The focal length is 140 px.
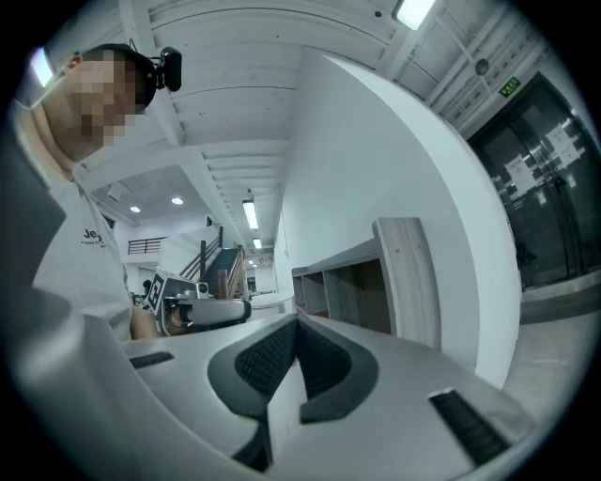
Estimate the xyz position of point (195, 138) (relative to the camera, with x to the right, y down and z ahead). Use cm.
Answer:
(-110.3, -105.4, 109.6)

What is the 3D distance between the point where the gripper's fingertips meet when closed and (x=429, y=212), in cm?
29.4

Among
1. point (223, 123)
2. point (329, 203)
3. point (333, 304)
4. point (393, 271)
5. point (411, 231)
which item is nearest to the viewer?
point (393, 271)

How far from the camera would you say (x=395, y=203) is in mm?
296

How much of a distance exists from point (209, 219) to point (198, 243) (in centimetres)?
335.1

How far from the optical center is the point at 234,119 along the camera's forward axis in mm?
1112

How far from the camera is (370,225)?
39.4 centimetres

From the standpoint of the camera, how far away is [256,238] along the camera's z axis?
14.349ft

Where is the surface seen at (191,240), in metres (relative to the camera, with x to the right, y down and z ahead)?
(-3.207, 0.037, 3.537)

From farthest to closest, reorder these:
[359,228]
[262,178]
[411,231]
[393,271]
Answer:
[262,178] → [359,228] → [411,231] → [393,271]

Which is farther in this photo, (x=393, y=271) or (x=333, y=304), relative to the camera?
(x=333, y=304)

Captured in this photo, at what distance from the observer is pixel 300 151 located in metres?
1.003

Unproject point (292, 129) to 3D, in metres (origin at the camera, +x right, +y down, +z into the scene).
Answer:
(-0.081, -1.079, 1.188)

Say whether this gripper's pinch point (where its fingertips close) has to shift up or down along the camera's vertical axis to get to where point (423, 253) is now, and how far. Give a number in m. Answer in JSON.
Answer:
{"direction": "up", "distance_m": 0.027}

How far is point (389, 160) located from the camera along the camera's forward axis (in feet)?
0.955

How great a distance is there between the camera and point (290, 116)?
1.187 m

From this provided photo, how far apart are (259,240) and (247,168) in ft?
9.019

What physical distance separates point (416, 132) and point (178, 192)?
685.1 cm

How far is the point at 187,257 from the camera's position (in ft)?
10.670

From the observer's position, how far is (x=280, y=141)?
130.8 centimetres

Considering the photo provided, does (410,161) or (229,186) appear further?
(229,186)

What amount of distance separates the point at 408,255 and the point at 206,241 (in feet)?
17.880

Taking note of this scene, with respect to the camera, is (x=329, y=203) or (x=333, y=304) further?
(x=329, y=203)

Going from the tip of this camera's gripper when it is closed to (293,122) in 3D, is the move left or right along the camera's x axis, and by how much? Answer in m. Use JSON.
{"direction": "left", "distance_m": 0.062}

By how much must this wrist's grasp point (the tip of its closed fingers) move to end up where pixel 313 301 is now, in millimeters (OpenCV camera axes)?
(68, 253, 553)

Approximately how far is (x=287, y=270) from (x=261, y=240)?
3034mm

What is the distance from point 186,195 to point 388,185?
22.561 ft
